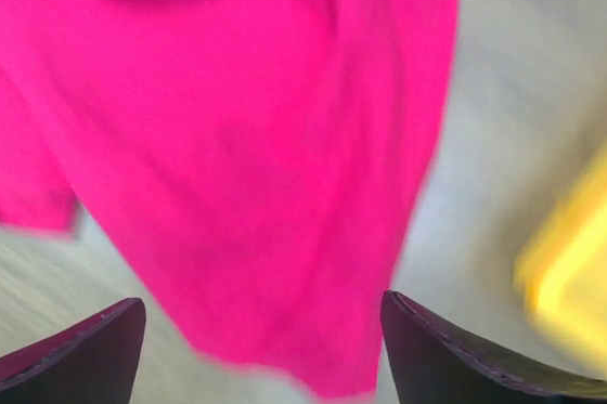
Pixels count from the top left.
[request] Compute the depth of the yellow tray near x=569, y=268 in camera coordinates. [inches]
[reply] Looks like 8.8 in.
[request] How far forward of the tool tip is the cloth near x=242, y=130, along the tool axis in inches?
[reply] Looks like 6.0 in.
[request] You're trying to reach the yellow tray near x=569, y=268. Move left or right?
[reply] I'm going with right.
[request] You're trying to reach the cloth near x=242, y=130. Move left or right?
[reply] Left, judging by the image.
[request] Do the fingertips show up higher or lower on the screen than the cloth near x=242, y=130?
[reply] The fingertips are lower in the image.
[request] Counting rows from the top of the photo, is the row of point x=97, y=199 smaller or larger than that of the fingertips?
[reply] The row number is smaller for point x=97, y=199.
